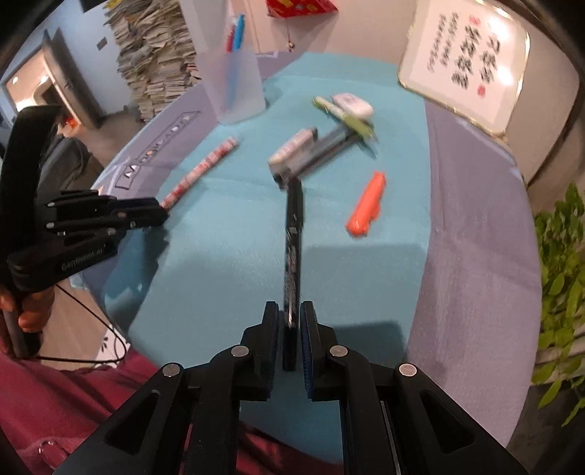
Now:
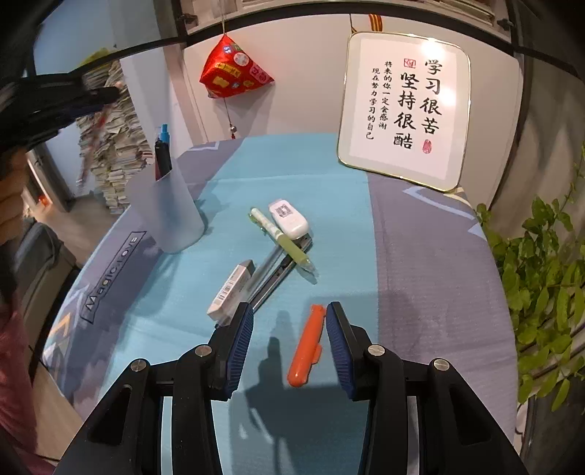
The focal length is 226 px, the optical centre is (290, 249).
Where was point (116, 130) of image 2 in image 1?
[161, 45]
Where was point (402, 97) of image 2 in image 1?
[464, 44]
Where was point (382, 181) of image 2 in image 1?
[437, 108]
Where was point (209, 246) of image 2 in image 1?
[270, 120]
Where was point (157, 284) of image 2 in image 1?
[210, 147]
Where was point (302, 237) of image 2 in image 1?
[366, 121]
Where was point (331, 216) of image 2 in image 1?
[390, 117]
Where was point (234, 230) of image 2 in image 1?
[297, 111]
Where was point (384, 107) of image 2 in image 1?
[446, 48]
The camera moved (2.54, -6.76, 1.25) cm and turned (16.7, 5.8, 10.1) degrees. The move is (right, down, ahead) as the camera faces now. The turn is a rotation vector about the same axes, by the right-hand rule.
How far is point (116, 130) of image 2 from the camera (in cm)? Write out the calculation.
In image 1: (161, 45)
Lens distortion: too large to triangulate
Depth ≈ 76.9 cm
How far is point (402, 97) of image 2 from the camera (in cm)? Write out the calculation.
In image 1: (464, 44)
Lens distortion: too large to triangulate
Depth ≈ 23.7 cm
